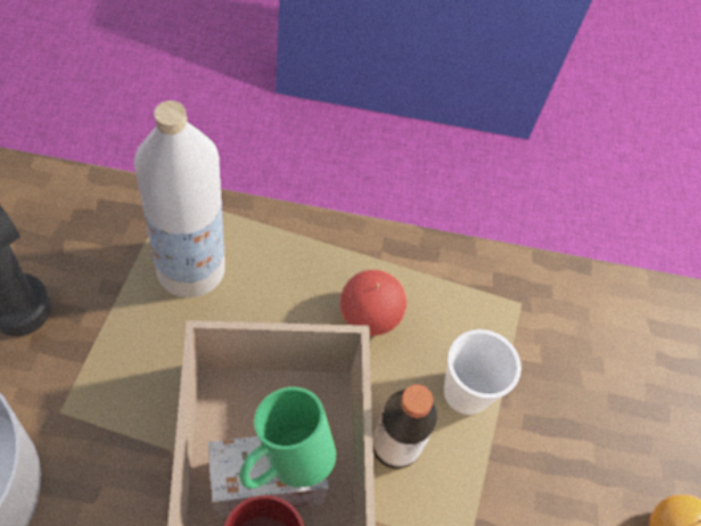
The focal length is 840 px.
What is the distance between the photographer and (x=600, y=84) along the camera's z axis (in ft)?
8.480

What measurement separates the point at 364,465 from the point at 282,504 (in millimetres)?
93

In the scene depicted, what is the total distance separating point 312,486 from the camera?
0.879 m

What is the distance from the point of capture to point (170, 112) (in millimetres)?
809

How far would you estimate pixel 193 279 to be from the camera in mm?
1017

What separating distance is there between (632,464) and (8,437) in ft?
2.382

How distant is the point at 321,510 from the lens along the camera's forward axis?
942 mm

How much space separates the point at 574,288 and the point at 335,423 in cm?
37.2

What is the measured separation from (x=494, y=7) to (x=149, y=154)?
1419 millimetres

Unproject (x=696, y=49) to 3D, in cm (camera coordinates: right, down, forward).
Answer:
(109.6, -67.7, 269.7)

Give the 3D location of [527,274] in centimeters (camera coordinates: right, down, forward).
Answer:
(23.5, 1.5, 112.5)

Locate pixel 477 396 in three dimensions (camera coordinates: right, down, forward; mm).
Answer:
(140, 147, 937)

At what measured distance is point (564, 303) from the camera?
1.109m

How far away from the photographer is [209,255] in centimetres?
98.9

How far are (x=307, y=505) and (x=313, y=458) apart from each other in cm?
13.3

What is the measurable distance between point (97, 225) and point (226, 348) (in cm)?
27.9

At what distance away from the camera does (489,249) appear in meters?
1.139

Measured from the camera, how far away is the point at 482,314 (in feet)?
3.569
